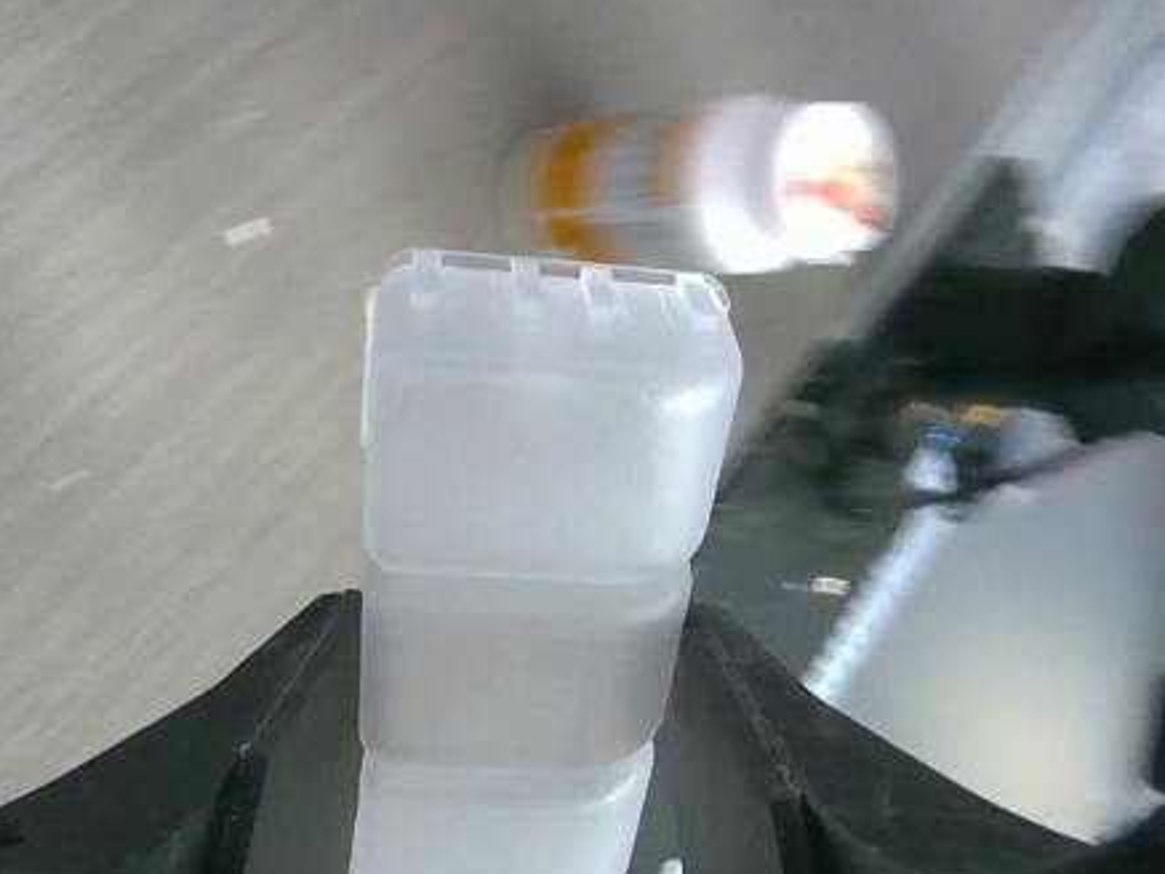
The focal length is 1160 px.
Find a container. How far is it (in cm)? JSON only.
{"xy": [550, 369], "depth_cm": 11.3}
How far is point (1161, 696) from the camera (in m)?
0.779
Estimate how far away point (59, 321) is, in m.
0.281
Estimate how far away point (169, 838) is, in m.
0.067
